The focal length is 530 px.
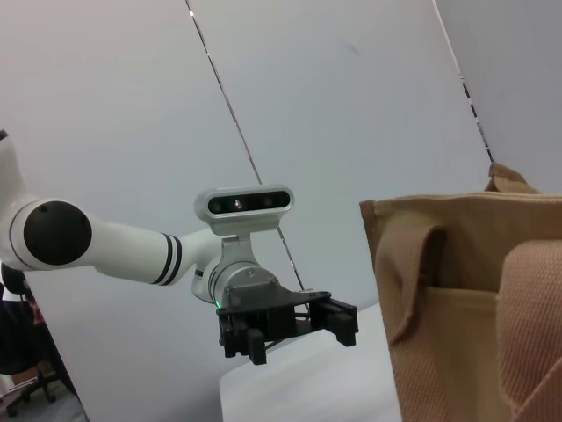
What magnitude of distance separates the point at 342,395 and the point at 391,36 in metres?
0.638

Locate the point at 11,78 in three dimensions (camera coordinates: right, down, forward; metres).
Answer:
(-0.435, -0.211, 0.848)

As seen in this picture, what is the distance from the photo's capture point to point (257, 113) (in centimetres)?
92.4

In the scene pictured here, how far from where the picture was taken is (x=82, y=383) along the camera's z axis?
33.30 inches

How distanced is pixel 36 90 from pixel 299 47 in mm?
440

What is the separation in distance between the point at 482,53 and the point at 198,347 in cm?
70.4

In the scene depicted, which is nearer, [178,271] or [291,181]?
[178,271]

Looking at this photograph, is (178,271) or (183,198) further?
(183,198)

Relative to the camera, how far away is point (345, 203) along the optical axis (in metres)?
0.955

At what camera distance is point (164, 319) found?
0.870 metres

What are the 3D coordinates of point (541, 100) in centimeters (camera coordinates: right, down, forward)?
(41.2, -18.1, 87.0)

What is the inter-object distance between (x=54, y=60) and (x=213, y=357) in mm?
546

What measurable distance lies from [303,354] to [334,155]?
35.0 centimetres

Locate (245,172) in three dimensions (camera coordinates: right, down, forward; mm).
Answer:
(-72, -68, 918)

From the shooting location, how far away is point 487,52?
36.69 inches

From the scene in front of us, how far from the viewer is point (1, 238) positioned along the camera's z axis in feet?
1.624

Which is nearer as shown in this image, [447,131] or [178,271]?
[178,271]

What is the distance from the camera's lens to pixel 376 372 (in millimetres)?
687

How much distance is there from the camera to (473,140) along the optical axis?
1.000m

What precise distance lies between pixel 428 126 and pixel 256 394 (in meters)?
0.562

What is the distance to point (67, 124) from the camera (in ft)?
2.831
